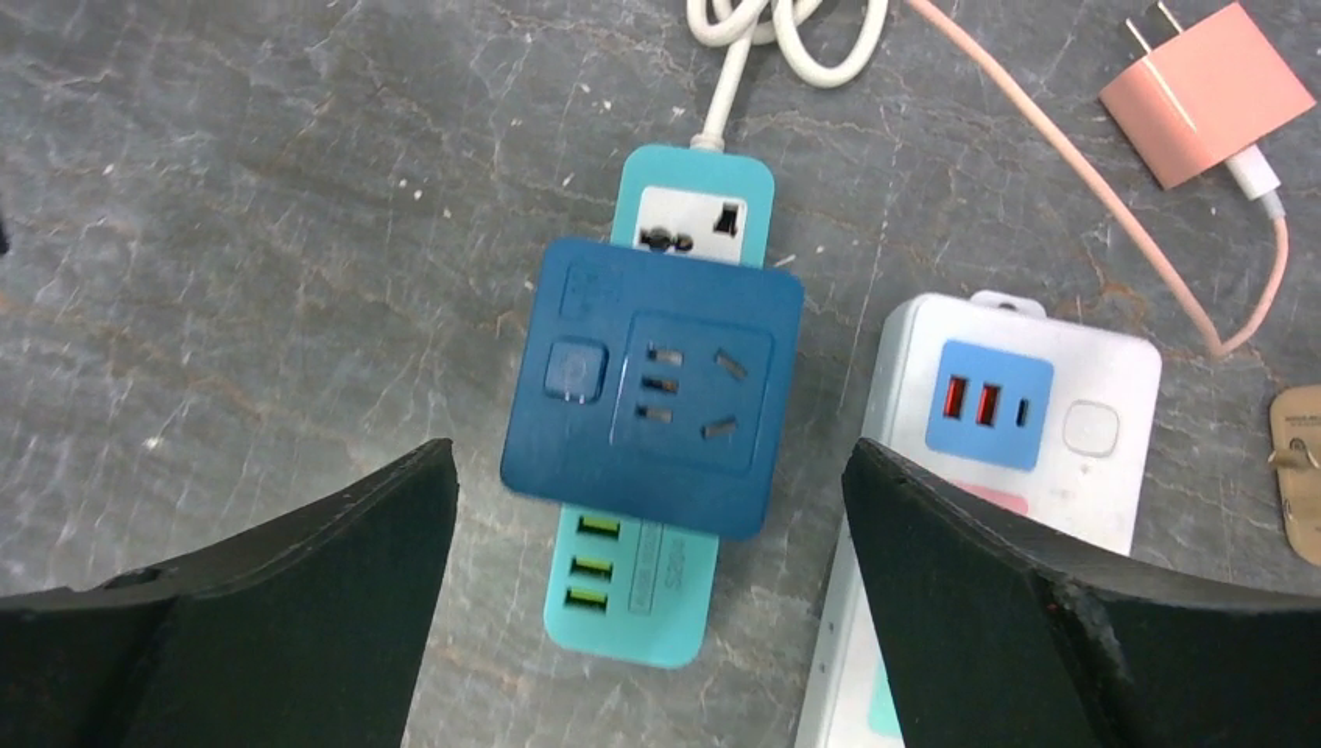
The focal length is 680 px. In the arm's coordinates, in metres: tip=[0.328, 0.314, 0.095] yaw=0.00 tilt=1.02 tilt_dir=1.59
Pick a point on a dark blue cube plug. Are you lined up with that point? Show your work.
Dark blue cube plug: pixel (651, 387)
Going straight down, the gripper lands at: (650, 451)
Error right in the image ≈ 0.001 m
Error up in the image ≈ 0.014 m
Image right, in the arm's axes = (cos(yaw), sin(yaw)) = (cos(0.00), sin(0.00)) = (1.000, 0.000)
Image up, in the arm's axes = (-sin(yaw), cos(yaw)) = (0.000, 1.000)
Move = error right · image right + error up · image up = 0.001 · (1.000, 0.000) + 0.014 · (0.000, 1.000) = (0.001, 0.014) m
Goal = tip + move = (0.328, 0.314) + (0.001, 0.014) = (0.329, 0.328) m
Distance to move = √(0.001² + 0.014²) = 0.014 m
Lined up (within 0.02 m)? 0.014 < 0.02, so yes
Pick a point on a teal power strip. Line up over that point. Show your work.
Teal power strip: pixel (690, 203)
Going straight down, the gripper lands at: (650, 451)
Error right in the image ≈ 0.011 m
Error up in the image ≈ 0.079 m
Image right, in the arm's axes = (cos(yaw), sin(yaw)) = (cos(0.00), sin(0.00)) = (1.000, 0.000)
Image up, in the arm's axes = (-sin(yaw), cos(yaw)) = (0.000, 1.000)
Move = error right · image right + error up · image up = 0.011 · (1.000, 0.000) + 0.079 · (0.000, 1.000) = (0.011, 0.079) m
Goal = tip + move = (0.328, 0.314) + (0.011, 0.079) = (0.339, 0.393) m
Distance to move = √(0.011² + 0.079²) = 0.080 m
Lined up before moving (within 0.02 m)? 0.080 ≥ 0.02, so no
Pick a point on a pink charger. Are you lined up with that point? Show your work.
Pink charger: pixel (1208, 94)
Going straight down, the gripper lands at: (650, 451)
Error right in the image ≈ 0.175 m
Error up in the image ≈ 0.114 m
Image right, in the arm's axes = (cos(yaw), sin(yaw)) = (cos(0.00), sin(0.00)) = (1.000, 0.000)
Image up, in the arm's axes = (-sin(yaw), cos(yaw)) = (0.000, 1.000)
Move = error right · image right + error up · image up = 0.175 · (1.000, 0.000) + 0.114 · (0.000, 1.000) = (0.175, 0.114) m
Goal = tip + move = (0.328, 0.314) + (0.175, 0.114) = (0.503, 0.428) m
Distance to move = √(0.175² + 0.114²) = 0.209 m
Lined up (within 0.02 m)? 0.209 ≥ 0.02, so no
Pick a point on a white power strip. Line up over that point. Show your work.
White power strip: pixel (1013, 421)
Going straight down, the gripper lands at: (650, 451)
Error right in the image ≈ 0.107 m
Error up in the image ≈ 0.010 m
Image right, in the arm's axes = (cos(yaw), sin(yaw)) = (cos(0.00), sin(0.00)) = (1.000, 0.000)
Image up, in the arm's axes = (-sin(yaw), cos(yaw)) = (0.000, 1.000)
Move = error right · image right + error up · image up = 0.107 · (1.000, 0.000) + 0.010 · (0.000, 1.000) = (0.107, 0.010) m
Goal = tip + move = (0.328, 0.314) + (0.107, 0.010) = (0.435, 0.324) m
Distance to move = √(0.107² + 0.010²) = 0.107 m
Lined up before moving (within 0.02 m)? 0.107 ≥ 0.02, so no
